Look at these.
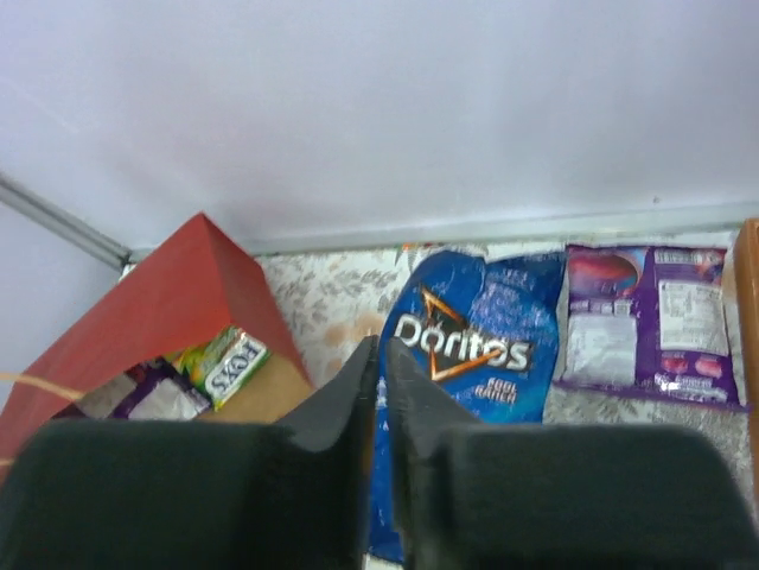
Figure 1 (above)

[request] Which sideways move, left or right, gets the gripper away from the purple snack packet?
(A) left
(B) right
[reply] A
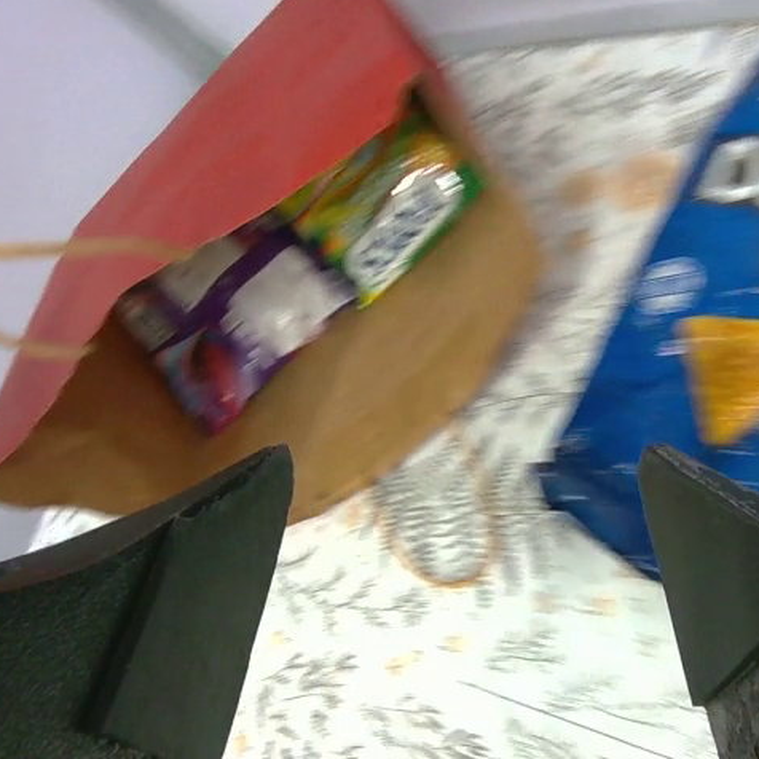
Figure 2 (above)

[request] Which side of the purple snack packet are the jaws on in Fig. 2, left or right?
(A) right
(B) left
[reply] A
